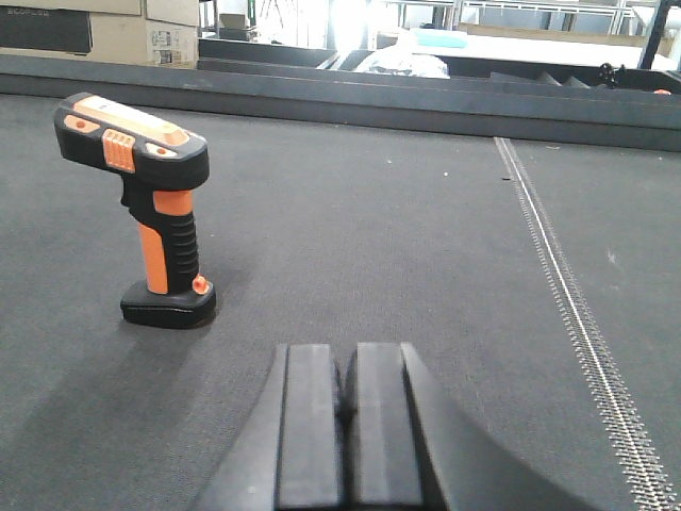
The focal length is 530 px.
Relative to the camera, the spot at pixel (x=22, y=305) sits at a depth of 47 centimetres.
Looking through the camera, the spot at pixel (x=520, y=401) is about 39 centimetres away.
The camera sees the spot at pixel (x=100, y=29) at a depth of 100 centimetres.
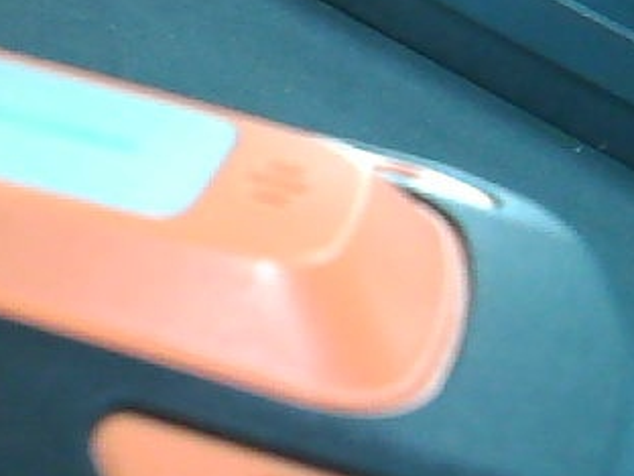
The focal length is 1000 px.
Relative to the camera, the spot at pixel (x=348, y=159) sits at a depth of 8 centimetres.
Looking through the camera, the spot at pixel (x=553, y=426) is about 6 centimetres away.
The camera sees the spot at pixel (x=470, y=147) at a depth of 67 centimetres.
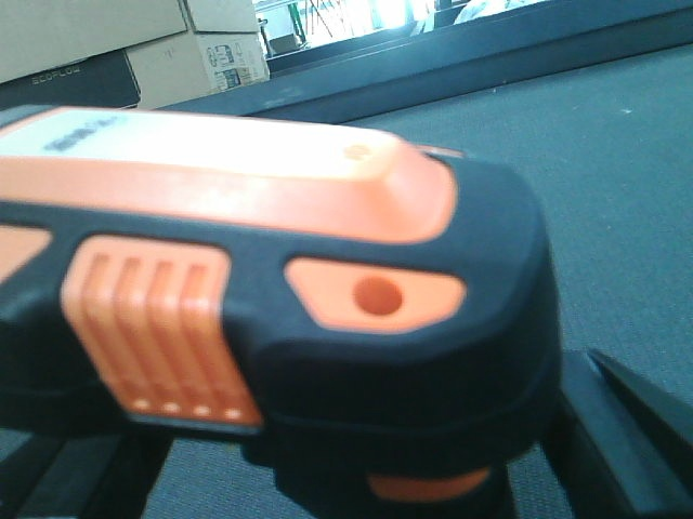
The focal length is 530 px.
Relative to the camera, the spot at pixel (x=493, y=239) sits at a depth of 6 centimetres.
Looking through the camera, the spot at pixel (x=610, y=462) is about 7 centimetres away.
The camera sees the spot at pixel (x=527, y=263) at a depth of 6 centimetres.
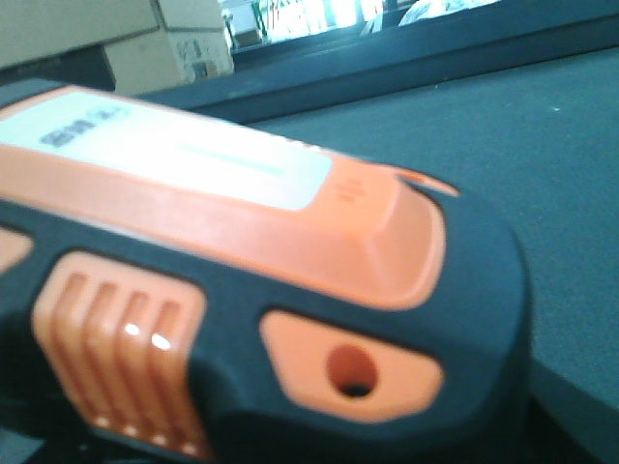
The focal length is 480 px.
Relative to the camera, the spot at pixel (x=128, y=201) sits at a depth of 7 centimetres.
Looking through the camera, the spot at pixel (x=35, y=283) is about 6 centimetres away.
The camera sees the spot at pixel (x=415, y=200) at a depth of 8 centimetres.
